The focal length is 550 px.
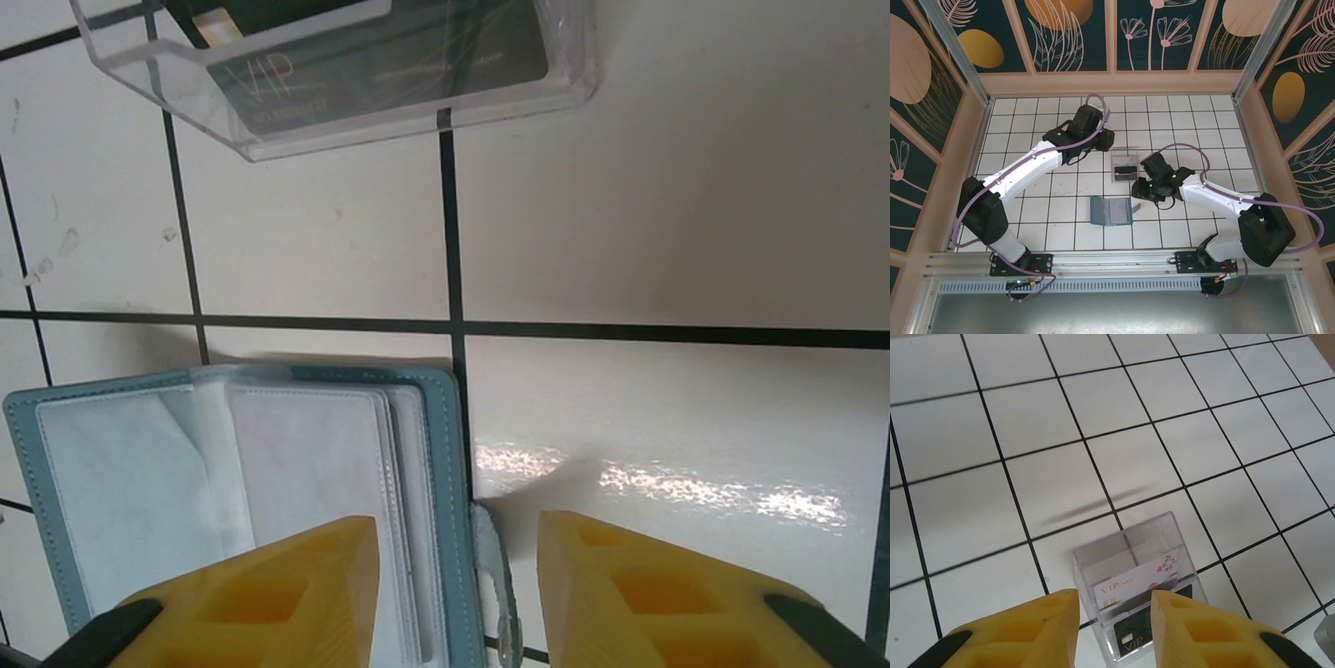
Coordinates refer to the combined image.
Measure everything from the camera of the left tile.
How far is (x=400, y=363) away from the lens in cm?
16.1

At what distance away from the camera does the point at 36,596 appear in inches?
11.50

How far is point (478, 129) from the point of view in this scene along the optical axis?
5.37 inches

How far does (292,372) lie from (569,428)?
90mm

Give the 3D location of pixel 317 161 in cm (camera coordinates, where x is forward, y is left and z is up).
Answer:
(15.9, 3.7, 5.1)

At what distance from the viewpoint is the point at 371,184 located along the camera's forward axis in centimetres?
15.2

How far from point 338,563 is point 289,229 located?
11.9cm

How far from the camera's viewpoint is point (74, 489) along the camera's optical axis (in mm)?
190

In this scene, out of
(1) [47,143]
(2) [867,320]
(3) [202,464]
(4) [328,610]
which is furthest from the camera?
(1) [47,143]

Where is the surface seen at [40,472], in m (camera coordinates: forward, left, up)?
(0.186, 0.138, -0.045)

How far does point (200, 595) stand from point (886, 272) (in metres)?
0.13

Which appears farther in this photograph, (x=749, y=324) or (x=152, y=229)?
(x=152, y=229)

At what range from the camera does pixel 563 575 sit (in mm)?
74

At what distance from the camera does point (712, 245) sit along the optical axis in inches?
4.73

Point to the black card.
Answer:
(375, 49)

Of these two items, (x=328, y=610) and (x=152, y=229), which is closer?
(x=328, y=610)

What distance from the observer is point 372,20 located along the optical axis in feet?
0.35

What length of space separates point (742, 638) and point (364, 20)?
11.7cm
